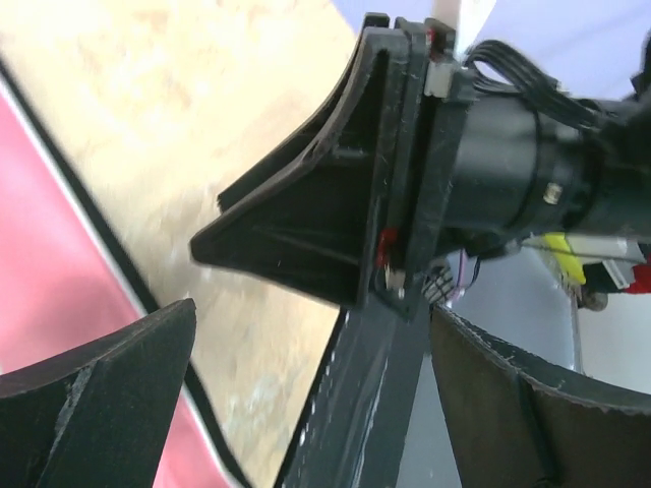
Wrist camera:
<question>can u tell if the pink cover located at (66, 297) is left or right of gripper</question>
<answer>Left.</answer>
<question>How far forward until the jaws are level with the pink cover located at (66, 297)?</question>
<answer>About 1.9 inches.</answer>
